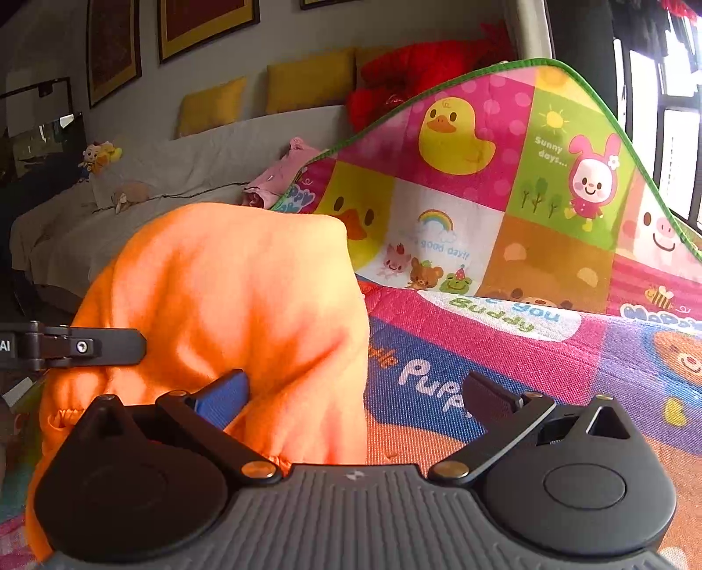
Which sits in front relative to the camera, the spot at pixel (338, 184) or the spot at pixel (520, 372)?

the spot at pixel (520, 372)

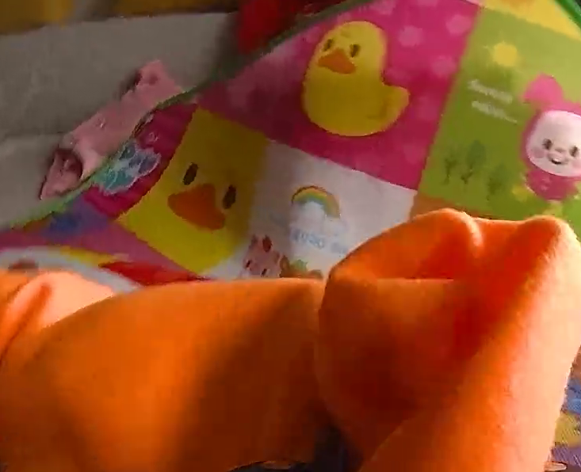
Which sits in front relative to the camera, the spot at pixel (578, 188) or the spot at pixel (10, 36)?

the spot at pixel (578, 188)

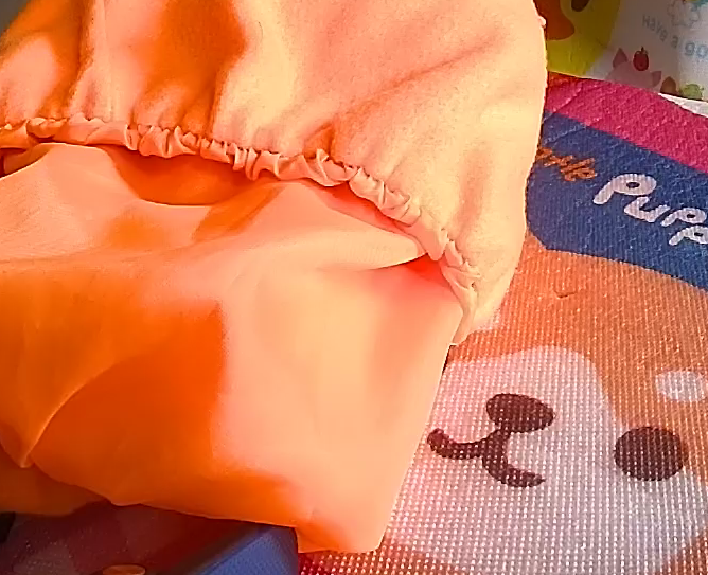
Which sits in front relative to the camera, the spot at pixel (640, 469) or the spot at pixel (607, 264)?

the spot at pixel (640, 469)

